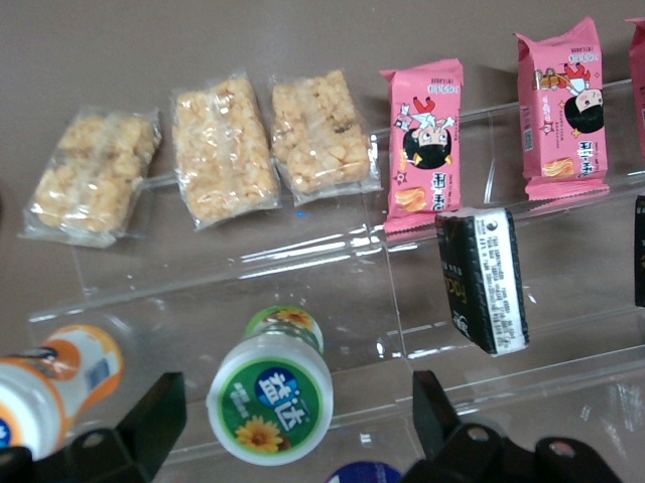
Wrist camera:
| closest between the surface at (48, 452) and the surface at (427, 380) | The surface at (427, 380). |
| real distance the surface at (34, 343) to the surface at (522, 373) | 0.423 m. |
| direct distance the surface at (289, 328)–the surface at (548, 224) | 0.258 m. |
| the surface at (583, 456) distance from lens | 0.086 m. |
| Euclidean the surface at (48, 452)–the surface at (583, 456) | 0.205 m. |
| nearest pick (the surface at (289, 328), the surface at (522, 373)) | The surface at (289, 328). |
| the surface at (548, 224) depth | 0.338 m. |
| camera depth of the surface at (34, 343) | 0.330 m. |
